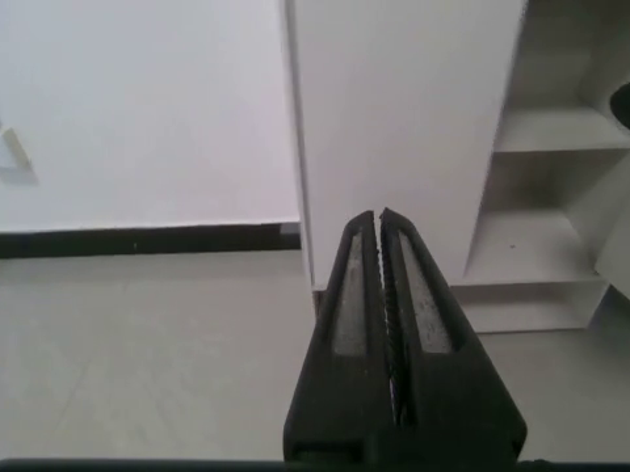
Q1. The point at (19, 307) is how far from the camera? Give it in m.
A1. 0.741 m

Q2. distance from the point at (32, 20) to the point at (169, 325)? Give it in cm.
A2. 46.9 cm

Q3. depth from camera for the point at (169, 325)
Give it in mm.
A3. 696 mm

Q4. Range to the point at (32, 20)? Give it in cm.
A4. 59.6 cm

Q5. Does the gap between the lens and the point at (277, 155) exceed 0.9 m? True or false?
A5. false

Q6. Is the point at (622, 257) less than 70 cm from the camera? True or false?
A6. true

